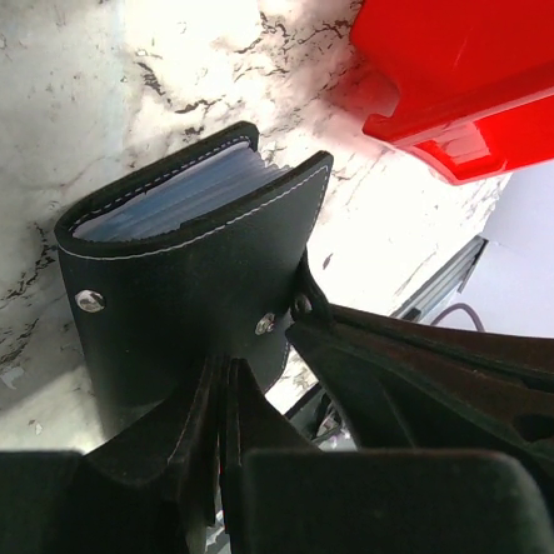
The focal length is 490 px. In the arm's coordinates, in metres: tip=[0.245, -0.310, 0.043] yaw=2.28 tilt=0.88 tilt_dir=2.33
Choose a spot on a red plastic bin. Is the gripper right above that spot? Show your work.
Red plastic bin: at (513, 84)
Where the gripper would land: (157, 322)
Offset right in the picture ≈ 0.082 m
Offset up in the picture ≈ 0.068 m
Picture right, in the arm's axes = (cos(yaw), sin(yaw)) = (cos(2.28), sin(2.28)) = (-0.651, 0.759)
Picture up, in the arm's axes = (-sin(yaw), cos(yaw)) = (-0.759, -0.651)
Move = offset right × picture right + offset up × picture up = 0.082 × (-0.651, 0.759) + 0.068 × (-0.759, -0.651) = (-0.105, 0.018) m
New position = tip + move = (0.245, -0.310) + (-0.105, 0.018) = (0.140, -0.292) m
Length of the move = √((-0.105)² + 0.018²) = 0.107 m
Lined up (within 0.02 m)? 0.107 ≥ 0.02, so no
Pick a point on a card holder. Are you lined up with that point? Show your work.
Card holder: at (180, 255)
Where the gripper would land: (157, 322)
Offset right in the picture ≈ -0.009 m (measured in the arm's xy plane; from this camera angle, the point appears right of the landing spot)
Offset up in the picture ≈ 0.050 m
Picture right, in the arm's axes = (cos(yaw), sin(yaw)) = (cos(2.28), sin(2.28)) = (-0.651, 0.759)
Picture up, in the arm's axes = (-sin(yaw), cos(yaw)) = (-0.759, -0.651)
Move = offset right × picture right + offset up × picture up = -0.009 × (-0.651, 0.759) + 0.050 × (-0.759, -0.651) = (-0.032, -0.039) m
New position = tip + move = (0.245, -0.310) + (-0.032, -0.039) = (0.213, -0.349) m
Length of the move = √((-0.032)² + (-0.039)²) = 0.050 m
Lined up (within 0.02 m)? 0.050 ≥ 0.02, so no
